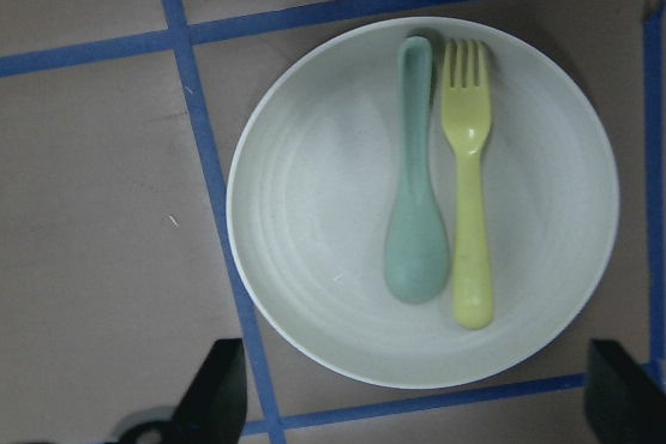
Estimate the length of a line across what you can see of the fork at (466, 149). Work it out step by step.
Physical size ≈ 15.8 cm
Opposite edges: (466, 41), (468, 326)
Apparent size = sqrt((468 - 466)^2 + (326 - 41)^2) = 285 px
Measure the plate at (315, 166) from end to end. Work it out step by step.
Physical size ≈ 20.2 cm
Opposite edges: (227, 202), (618, 202)
Apparent size = 618 - 227 = 391 px
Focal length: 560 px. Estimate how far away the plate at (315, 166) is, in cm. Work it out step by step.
Depth = focal length * physical size / apparent size = 560 * 20.2 / 391 = 28.9 cm
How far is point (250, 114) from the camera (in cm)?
29.4
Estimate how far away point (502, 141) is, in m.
0.301
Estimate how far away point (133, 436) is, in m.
0.101
